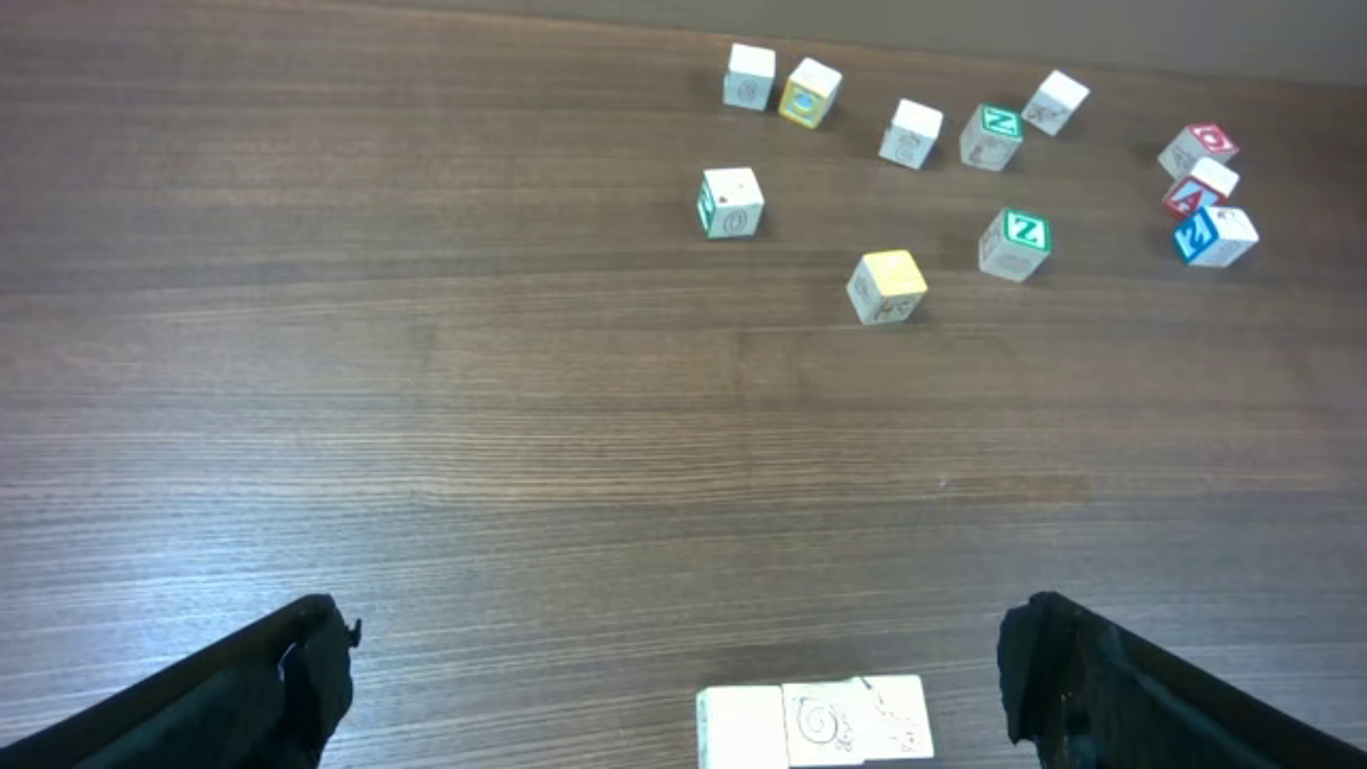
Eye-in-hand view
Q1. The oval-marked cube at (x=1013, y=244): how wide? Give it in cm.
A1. To grasp the oval-marked cube at (x=1013, y=244), the gripper must open about 3.9 cm.

